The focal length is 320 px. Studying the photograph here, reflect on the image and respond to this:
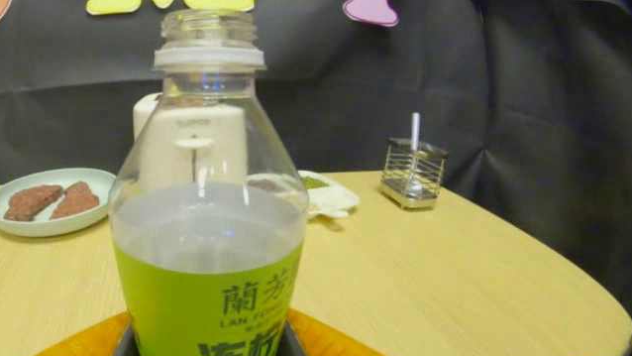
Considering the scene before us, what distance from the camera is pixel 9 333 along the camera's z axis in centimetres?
11.3

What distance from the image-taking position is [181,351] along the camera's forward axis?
78 millimetres

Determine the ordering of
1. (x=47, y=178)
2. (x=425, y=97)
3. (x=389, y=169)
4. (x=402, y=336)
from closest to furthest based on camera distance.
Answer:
(x=402, y=336) → (x=47, y=178) → (x=389, y=169) → (x=425, y=97)

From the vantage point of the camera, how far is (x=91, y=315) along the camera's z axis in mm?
168

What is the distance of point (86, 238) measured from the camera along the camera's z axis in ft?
0.90

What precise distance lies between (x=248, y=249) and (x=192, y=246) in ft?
0.04

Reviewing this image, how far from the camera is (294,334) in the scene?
0.11 metres

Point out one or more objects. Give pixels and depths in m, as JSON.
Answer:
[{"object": "bottle", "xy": [209, 241], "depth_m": 0.071}]

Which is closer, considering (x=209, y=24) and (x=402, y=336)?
(x=209, y=24)

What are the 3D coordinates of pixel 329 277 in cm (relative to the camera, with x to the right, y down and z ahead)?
(1.7, 10.5, 29.0)

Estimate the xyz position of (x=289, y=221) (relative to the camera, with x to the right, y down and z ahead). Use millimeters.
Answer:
(-7, 13, 85)

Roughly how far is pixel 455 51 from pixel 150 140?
3.163 ft

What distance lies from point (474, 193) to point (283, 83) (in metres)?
0.74

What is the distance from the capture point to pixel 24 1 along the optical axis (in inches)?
11.95

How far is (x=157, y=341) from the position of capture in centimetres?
7.9

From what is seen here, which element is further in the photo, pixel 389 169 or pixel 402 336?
pixel 389 169

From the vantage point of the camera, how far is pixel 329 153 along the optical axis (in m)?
0.70

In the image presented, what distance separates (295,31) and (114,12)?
0.35 metres
